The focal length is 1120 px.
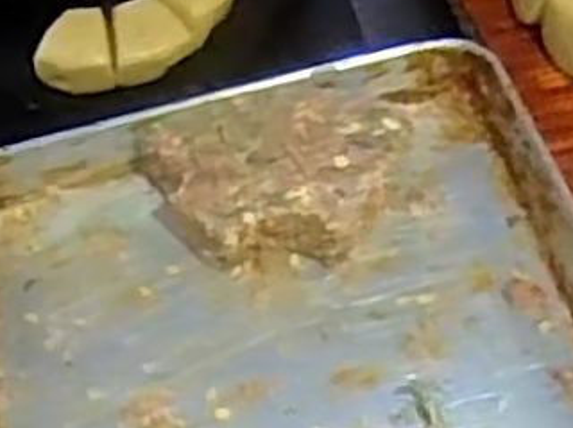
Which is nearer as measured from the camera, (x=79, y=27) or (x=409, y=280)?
(x=409, y=280)

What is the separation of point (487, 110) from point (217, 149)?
0.652ft

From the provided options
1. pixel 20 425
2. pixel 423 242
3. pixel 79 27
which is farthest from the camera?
pixel 79 27

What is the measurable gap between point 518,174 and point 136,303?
27.5cm

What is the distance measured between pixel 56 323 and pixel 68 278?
0.117 ft

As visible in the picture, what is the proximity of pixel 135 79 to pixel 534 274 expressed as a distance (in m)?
0.329

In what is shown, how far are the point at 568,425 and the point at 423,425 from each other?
8.7 cm

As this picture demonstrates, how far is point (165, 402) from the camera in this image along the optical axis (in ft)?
2.315

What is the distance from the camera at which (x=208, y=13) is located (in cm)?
86.3

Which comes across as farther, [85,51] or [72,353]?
[85,51]

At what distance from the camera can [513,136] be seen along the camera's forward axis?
30.75 inches

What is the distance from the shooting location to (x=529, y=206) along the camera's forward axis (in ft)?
2.532

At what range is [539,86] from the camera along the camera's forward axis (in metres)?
0.798

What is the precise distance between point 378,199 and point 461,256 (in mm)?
73

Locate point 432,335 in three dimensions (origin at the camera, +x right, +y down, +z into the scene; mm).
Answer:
(94, 79, 732)

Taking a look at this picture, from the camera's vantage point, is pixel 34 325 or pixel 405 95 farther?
pixel 405 95

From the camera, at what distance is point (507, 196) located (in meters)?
0.784

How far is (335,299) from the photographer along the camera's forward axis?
29.47 inches

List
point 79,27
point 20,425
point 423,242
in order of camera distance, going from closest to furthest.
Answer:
point 20,425
point 423,242
point 79,27

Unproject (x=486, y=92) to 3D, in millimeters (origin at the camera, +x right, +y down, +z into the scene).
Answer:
(140, -86, 808)

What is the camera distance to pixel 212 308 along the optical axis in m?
0.743

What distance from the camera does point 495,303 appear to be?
2.427 ft

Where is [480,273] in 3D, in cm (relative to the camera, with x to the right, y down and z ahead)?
(12.9, 4.0, 75.5)
